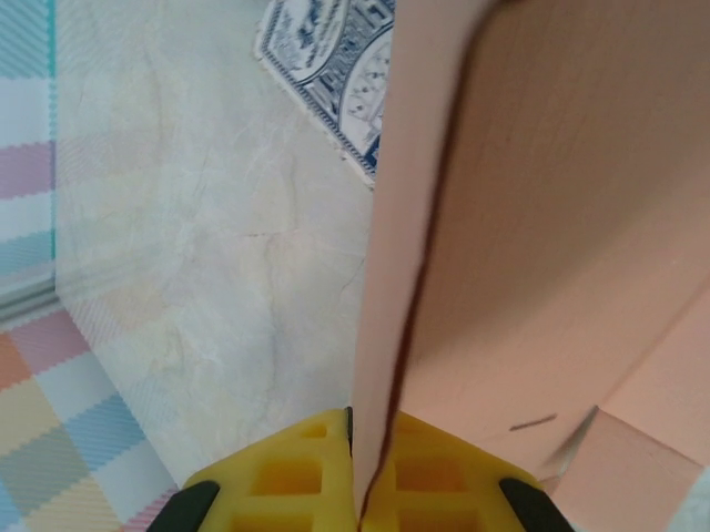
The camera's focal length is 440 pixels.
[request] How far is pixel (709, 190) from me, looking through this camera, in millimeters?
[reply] 111 mm
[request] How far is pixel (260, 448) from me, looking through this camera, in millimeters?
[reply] 71 mm
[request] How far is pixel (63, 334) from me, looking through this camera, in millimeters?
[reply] 711 mm
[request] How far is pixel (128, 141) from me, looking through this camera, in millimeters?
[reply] 342 mm
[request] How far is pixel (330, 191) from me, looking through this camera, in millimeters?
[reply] 220 mm
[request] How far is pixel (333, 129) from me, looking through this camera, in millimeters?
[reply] 179 mm
